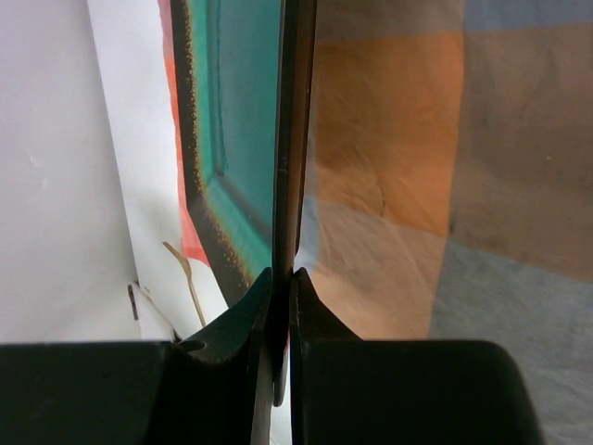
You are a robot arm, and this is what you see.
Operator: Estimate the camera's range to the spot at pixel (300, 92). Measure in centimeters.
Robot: Maybe 10.3 centimeters.
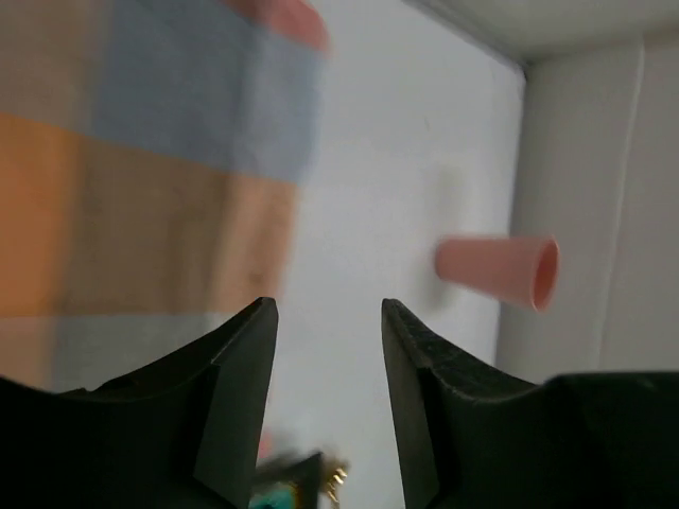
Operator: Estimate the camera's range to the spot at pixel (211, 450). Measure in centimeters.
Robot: Maybe 7.7 centimeters.
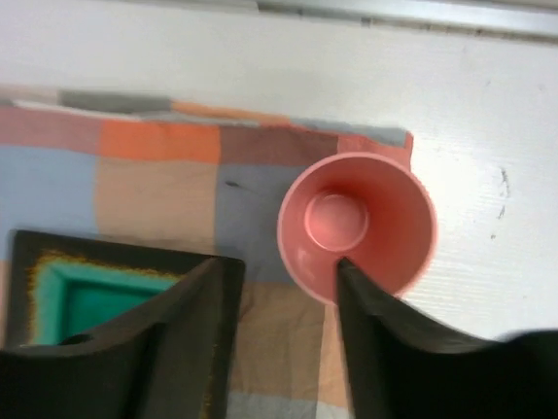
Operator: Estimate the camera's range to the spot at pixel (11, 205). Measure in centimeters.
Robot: Maybe 34.3 centimeters.
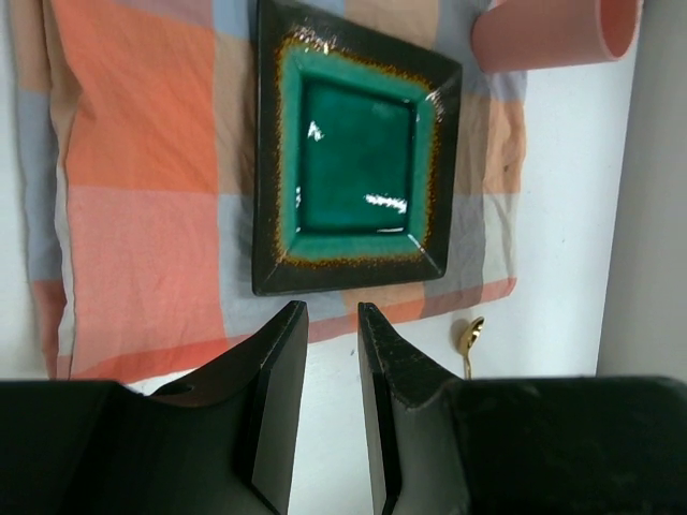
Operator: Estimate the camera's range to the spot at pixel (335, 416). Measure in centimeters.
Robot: Maybe 39.1 centimeters.
